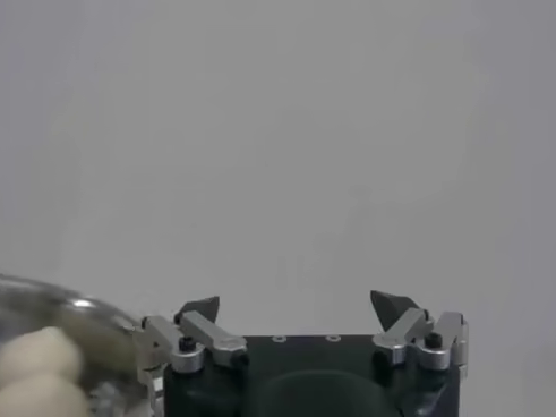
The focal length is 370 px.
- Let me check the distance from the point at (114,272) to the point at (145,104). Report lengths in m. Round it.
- Best guess: 0.33 metres.
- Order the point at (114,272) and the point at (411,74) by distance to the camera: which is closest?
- The point at (411,74).
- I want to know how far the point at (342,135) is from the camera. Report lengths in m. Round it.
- Close to 0.56 metres.
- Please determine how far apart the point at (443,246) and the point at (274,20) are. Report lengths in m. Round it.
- Roughly 0.45 metres in a straight line.
